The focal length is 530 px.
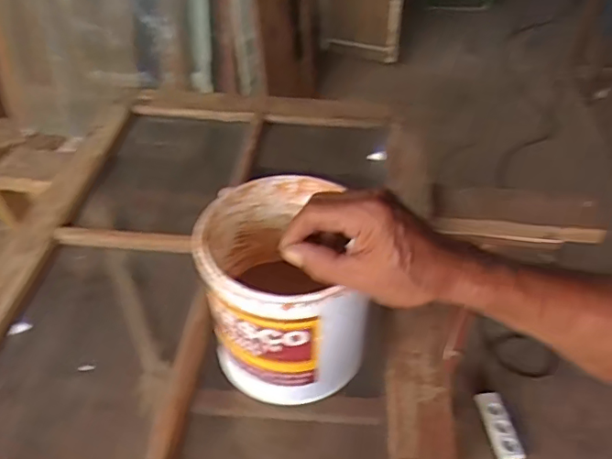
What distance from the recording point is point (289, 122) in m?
1.033

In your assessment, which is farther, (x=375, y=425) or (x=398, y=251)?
(x=375, y=425)

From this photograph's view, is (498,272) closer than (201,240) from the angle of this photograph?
Yes

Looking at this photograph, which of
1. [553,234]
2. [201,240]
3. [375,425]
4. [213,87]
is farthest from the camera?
[213,87]

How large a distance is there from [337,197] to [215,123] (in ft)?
2.147

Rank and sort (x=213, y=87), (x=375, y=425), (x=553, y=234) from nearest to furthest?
1. (x=553, y=234)
2. (x=375, y=425)
3. (x=213, y=87)

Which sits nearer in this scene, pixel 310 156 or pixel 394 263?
pixel 394 263

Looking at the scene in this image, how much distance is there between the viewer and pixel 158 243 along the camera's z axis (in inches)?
30.36

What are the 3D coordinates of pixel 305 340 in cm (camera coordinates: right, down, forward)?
(0.0, 10.8, 51.7)

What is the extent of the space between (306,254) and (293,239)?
1.5 cm

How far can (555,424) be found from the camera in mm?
1522

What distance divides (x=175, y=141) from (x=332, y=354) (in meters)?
0.603

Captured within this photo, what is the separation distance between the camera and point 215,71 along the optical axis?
267.5 centimetres

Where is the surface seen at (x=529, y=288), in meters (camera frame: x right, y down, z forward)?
(0.164, 0.043, 0.388)

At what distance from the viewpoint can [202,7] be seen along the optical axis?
235.7cm

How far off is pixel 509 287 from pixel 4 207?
4.699 ft

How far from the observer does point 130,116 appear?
103.0 centimetres

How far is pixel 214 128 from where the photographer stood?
0.994 m

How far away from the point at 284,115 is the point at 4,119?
2055 mm

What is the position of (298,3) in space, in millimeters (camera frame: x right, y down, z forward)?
(-40, -1157, 2744)

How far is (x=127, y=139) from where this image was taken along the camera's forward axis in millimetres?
1016

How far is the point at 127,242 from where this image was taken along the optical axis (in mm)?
781

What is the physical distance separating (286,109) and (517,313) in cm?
70.3
